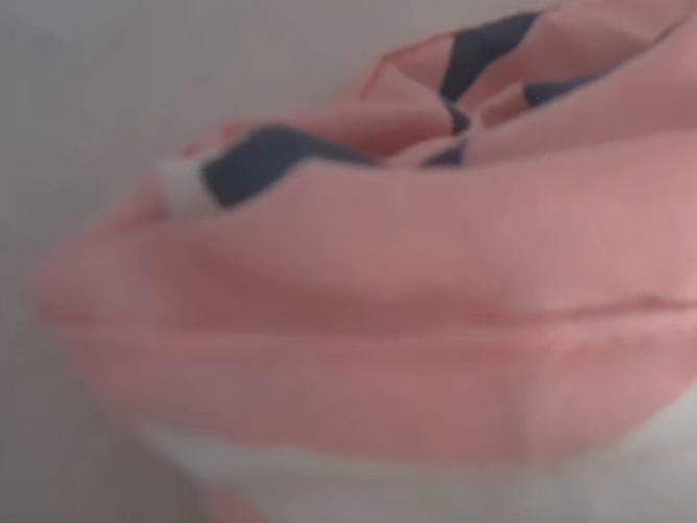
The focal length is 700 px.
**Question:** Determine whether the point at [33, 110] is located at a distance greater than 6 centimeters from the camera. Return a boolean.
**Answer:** True

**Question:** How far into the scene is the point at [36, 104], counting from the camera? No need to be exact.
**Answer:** 8 centimeters

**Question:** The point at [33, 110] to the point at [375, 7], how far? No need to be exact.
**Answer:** 4 centimeters

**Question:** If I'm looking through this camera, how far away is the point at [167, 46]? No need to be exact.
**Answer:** 9 centimeters

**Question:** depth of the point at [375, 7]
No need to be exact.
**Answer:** 10 centimeters

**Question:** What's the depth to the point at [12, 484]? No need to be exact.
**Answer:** 8 centimeters

